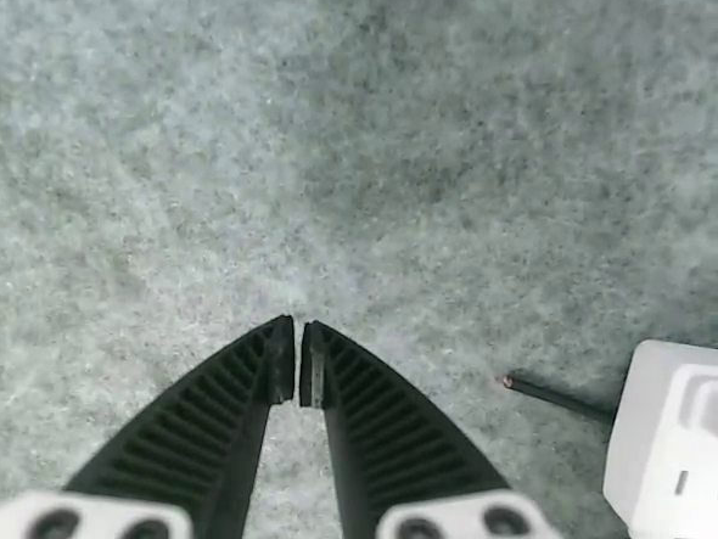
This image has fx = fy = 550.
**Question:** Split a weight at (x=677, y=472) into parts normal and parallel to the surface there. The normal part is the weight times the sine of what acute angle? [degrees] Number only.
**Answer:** 74

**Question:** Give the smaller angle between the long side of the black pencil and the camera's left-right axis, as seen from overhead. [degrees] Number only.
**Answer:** 20

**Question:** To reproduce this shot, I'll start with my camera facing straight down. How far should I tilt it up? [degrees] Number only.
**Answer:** 21

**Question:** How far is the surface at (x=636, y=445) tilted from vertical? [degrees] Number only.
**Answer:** 0

